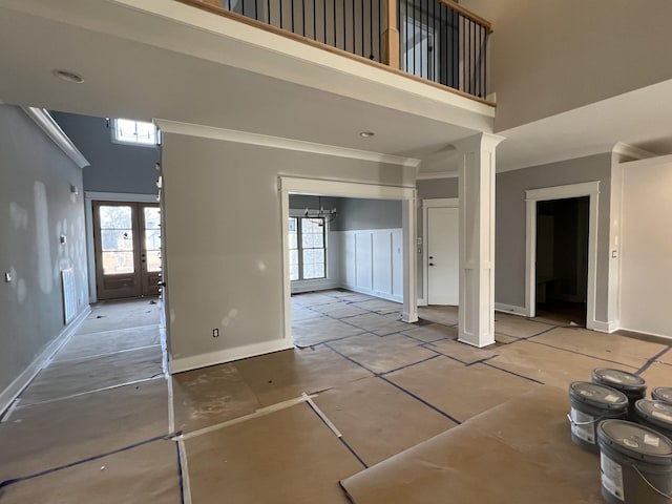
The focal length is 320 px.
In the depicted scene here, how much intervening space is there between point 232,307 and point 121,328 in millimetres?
2817

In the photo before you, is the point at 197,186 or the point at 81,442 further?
the point at 197,186

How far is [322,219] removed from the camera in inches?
343

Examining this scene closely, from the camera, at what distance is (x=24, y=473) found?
6.54 ft

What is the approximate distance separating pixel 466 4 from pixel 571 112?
222cm

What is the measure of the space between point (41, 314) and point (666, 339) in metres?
7.89

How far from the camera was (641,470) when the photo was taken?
118 centimetres

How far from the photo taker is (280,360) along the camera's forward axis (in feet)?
12.2

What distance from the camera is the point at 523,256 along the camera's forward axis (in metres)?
5.43

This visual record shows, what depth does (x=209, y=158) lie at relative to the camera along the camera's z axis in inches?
139

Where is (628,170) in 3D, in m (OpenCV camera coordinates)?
(4.09, -1.14, 4.50)

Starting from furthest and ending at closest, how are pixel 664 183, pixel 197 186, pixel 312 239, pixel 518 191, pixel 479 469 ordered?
pixel 312 239 > pixel 518 191 > pixel 664 183 > pixel 197 186 > pixel 479 469

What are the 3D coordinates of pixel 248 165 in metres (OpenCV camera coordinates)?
(-1.03, -1.02, 3.77)

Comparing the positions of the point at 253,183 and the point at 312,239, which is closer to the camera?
the point at 253,183

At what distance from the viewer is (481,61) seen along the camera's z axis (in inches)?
151

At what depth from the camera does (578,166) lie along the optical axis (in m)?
4.77

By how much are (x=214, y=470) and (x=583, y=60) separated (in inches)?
174

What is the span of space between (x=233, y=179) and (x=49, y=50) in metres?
1.85

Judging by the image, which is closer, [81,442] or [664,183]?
[81,442]

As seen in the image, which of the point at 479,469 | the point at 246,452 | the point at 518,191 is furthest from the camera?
the point at 518,191

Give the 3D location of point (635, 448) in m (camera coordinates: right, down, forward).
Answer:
(1.12, 0.74, 1.21)

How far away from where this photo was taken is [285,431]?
236 cm

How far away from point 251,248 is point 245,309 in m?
0.73
